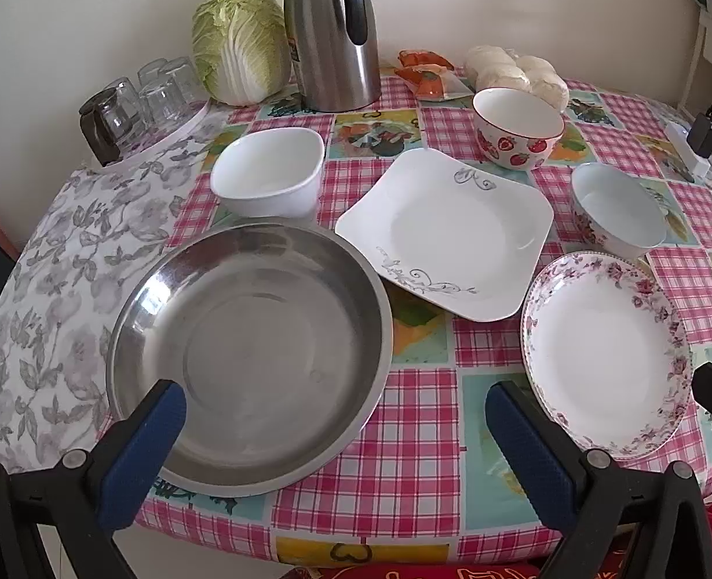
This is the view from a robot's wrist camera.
<question>I want to know how far the spot at pixel (255, 289) is from the camera. [centimeters] No need to be exact.</question>
<answer>about 31 cm</answer>
<question>What distance is the spot at pixel (279, 275) from the camera at (centimeters)? No need to be exact.</question>
<answer>about 31 cm</answer>
<question>Could you estimate how far the spot at pixel (271, 120) is from the camera (centimeters)? No need to be exact.</question>
<answer>about 47 cm</answer>
<question>Which object lies further away from the lens, the spot at pixel (265, 163) or the spot at pixel (357, 553)?</question>
<answer>the spot at pixel (265, 163)</answer>
<question>Which one is closer up, the spot at pixel (58, 412) or the spot at pixel (592, 520)?</question>
<answer>the spot at pixel (592, 520)</answer>
<question>If you measured straight from the spot at pixel (58, 412) to the spot at pixel (279, 275) with a ruler, what would you get (centimeters)? No need to be exact.</question>
<answer>about 27 cm</answer>
